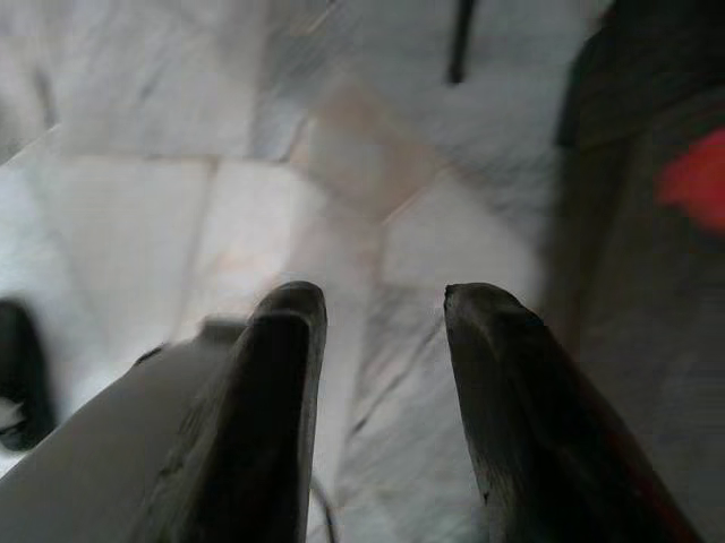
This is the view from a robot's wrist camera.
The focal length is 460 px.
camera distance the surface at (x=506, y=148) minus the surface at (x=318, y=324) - 22 inches
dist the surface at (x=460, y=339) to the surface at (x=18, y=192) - 27 inches
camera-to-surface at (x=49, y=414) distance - 23 inches
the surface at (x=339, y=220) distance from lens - 24 inches
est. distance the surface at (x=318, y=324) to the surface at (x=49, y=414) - 27 inches
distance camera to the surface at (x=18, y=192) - 23 inches
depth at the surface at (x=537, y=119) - 25 inches
